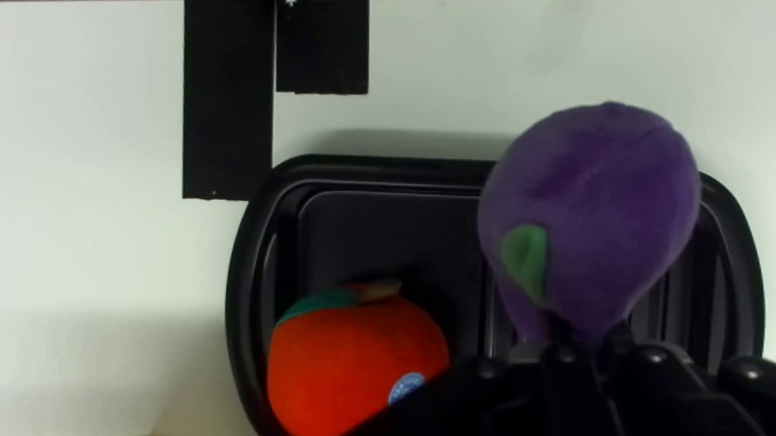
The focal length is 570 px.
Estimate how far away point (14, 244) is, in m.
0.32
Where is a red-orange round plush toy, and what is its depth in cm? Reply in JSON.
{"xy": [349, 366], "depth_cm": 24.1}
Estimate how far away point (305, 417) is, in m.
0.25
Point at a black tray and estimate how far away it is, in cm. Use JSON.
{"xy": [237, 304], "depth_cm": 29.0}
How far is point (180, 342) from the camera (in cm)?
32.0
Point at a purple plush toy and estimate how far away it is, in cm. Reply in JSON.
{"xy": [595, 203], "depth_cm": 13.9}
